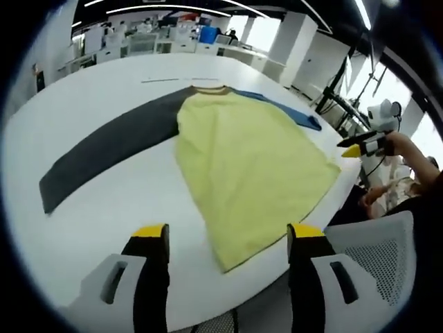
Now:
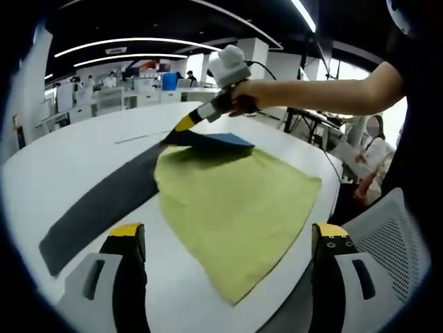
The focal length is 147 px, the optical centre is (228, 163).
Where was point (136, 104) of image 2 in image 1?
[169, 50]
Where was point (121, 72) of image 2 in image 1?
[157, 20]
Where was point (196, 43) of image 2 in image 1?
[242, 4]
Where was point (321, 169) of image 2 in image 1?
[342, 159]
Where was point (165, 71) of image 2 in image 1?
[204, 25]
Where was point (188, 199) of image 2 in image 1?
[208, 147]
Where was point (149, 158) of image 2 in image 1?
[175, 100]
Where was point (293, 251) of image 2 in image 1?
hidden
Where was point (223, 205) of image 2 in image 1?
[242, 162]
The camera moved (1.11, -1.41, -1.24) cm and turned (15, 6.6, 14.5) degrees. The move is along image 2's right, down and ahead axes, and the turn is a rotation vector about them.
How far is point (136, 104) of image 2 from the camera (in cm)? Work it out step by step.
In image 1: (169, 50)
Lens distortion: too large to triangulate
Estimated depth ≈ 186.8 cm
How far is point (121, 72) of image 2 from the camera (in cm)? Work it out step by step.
In image 1: (157, 20)
Lens distortion: too large to triangulate
Estimated depth ≈ 404.9 cm
